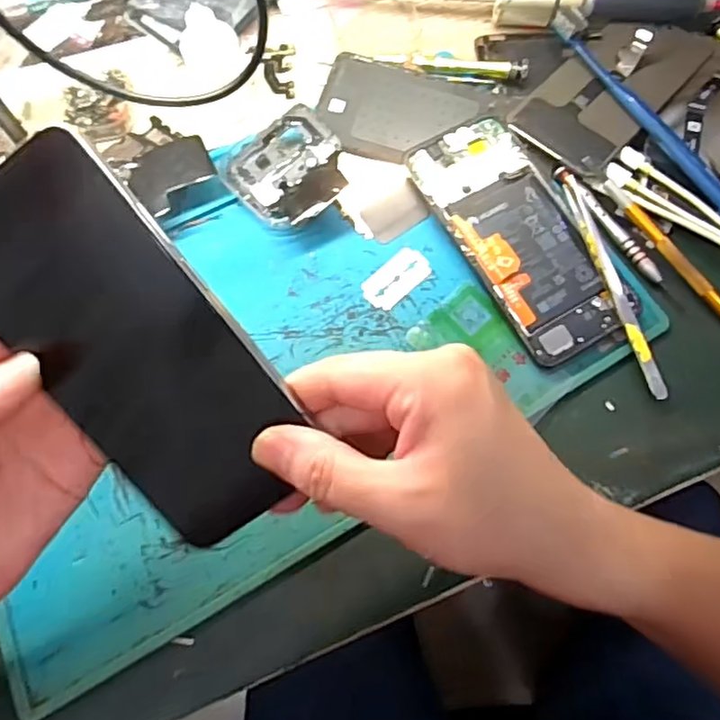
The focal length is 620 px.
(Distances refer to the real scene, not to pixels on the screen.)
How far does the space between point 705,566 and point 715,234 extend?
0.681 feet

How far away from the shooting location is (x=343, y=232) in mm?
383

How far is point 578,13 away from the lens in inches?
15.26

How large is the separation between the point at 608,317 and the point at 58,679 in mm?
329

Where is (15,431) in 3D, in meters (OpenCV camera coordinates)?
(-0.139, 0.027, 0.271)

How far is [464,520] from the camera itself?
22.2cm

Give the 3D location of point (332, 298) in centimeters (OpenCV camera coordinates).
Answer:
(-1.5, -3.9, 37.2)

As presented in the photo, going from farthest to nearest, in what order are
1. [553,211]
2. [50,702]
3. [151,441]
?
[151,441] > [553,211] > [50,702]

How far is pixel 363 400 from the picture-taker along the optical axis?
0.236 meters

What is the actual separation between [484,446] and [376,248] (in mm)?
191

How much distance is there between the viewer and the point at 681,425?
342 millimetres

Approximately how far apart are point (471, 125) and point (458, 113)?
0.014m

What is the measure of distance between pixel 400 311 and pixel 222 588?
0.557ft

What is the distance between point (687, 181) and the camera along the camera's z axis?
36.7 centimetres

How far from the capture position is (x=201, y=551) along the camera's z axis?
1.100ft

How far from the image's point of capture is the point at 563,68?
0.398 meters

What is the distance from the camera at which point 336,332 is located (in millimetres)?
365

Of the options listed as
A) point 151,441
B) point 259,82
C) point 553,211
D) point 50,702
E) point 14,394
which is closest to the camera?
point 14,394

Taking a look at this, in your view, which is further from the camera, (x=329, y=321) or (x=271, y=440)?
(x=329, y=321)

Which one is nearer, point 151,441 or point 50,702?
point 50,702

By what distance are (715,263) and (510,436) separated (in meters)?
0.229

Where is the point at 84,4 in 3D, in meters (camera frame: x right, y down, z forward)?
(-0.209, -0.270, 0.455)

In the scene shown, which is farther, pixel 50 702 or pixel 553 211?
pixel 553 211
